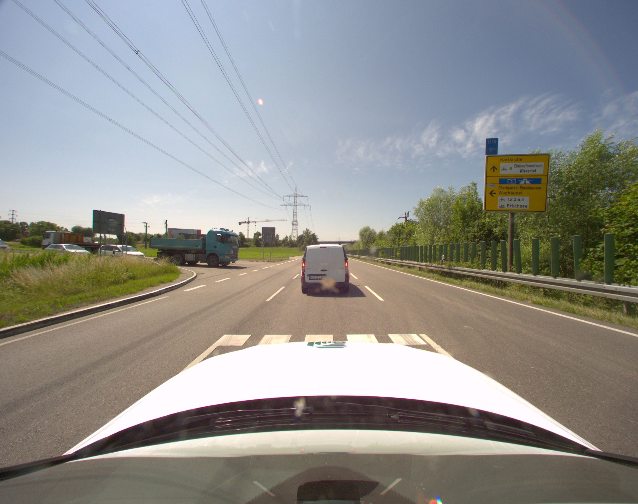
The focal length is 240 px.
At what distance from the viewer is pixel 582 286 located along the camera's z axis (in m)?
6.16

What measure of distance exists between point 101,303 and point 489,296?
11601mm

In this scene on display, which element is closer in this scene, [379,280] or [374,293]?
[374,293]

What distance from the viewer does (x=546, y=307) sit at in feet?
20.4

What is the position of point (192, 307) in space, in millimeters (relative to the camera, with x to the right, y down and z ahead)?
(-3611, 1552, 6601)

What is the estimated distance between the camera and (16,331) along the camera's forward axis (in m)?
4.55

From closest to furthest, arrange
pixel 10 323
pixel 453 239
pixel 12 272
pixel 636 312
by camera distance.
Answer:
1. pixel 10 323
2. pixel 636 312
3. pixel 12 272
4. pixel 453 239

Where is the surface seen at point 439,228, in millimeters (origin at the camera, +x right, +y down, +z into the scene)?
(10357, -1926, 21248)

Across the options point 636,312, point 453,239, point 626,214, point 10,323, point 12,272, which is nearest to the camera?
point 10,323

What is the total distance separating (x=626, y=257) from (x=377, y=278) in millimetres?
8960

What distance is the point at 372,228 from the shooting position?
57.1 metres

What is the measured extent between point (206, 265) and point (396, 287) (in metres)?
19.1

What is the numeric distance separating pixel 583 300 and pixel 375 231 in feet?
166

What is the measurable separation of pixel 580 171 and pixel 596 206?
185 centimetres

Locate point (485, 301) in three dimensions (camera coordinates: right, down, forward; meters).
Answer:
(4.82, 1.48, 7.09)

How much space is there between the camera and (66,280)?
7.89m

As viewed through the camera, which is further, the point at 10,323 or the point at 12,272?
the point at 12,272

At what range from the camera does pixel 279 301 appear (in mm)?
7264

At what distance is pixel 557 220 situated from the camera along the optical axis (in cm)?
1165

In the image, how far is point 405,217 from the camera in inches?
1895

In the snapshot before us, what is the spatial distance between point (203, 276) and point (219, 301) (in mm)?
8654

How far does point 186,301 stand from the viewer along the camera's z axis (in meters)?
7.40

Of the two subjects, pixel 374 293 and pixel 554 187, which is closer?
pixel 374 293
